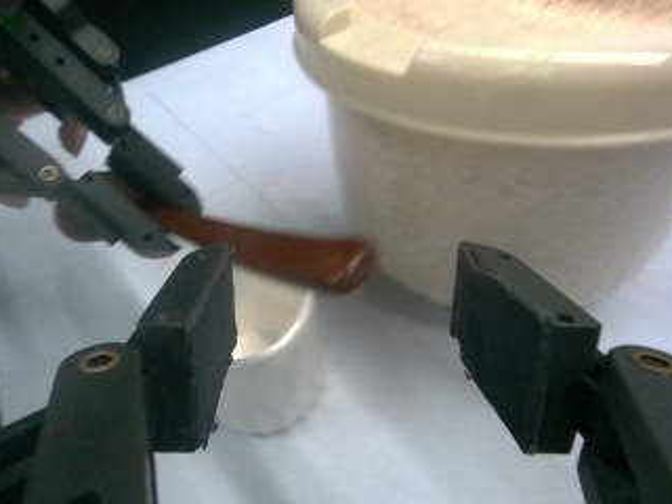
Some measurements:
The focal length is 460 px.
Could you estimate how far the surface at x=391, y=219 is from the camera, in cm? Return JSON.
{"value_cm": 21.0}

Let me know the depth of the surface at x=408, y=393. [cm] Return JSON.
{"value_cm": 22.4}

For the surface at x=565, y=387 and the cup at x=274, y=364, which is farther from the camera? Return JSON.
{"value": "cup at x=274, y=364"}

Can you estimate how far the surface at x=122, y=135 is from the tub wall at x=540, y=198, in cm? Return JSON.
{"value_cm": 15.0}

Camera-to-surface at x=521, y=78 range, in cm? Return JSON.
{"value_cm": 12.9}

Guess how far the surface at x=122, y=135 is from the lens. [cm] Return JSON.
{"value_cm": 15.7}

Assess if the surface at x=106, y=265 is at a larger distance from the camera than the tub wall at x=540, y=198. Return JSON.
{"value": true}

